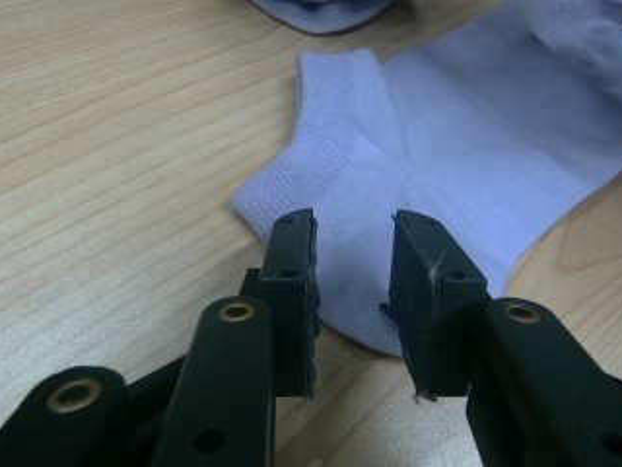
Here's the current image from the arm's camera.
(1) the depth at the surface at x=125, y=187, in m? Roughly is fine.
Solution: Approx. 0.12 m
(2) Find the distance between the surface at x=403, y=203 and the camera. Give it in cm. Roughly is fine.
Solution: Approx. 12 cm
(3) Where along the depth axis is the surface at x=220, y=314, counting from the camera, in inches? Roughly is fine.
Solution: Approx. 3 in
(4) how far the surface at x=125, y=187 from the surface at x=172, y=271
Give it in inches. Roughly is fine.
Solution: Approx. 1 in
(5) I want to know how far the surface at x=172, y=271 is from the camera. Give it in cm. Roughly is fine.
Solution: Approx. 11 cm
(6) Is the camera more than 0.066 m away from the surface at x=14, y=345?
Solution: Yes
